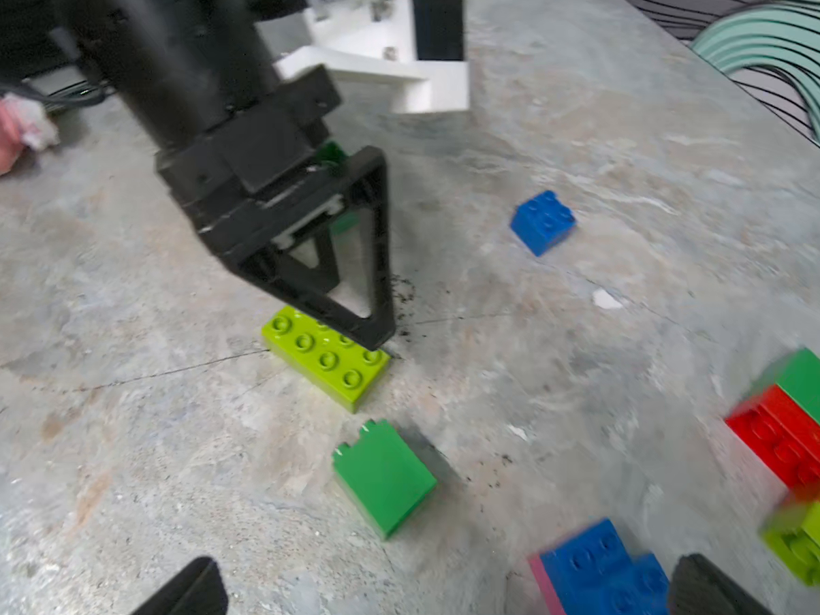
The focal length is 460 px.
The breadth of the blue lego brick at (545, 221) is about 3.6cm.
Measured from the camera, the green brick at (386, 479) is 21.2cm away.
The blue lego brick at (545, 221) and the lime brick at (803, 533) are 21.9cm apart.
